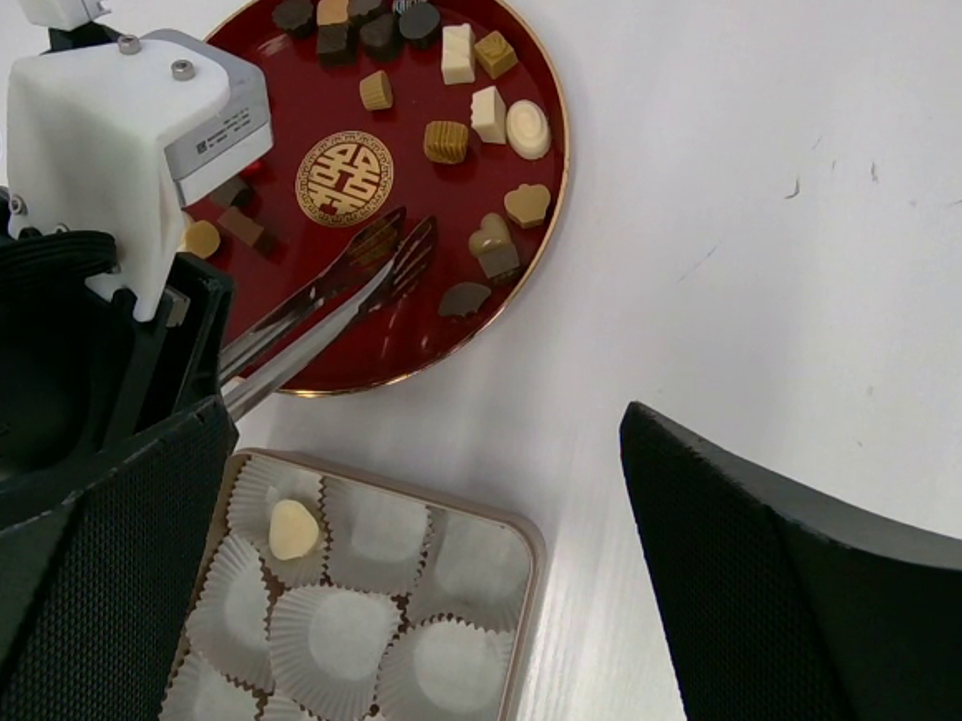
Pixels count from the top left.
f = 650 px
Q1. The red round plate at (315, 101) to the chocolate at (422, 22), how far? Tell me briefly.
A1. About 9.1 centimetres, straight-line.

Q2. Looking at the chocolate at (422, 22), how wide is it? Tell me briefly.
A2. I'd put it at 3.0 centimetres.

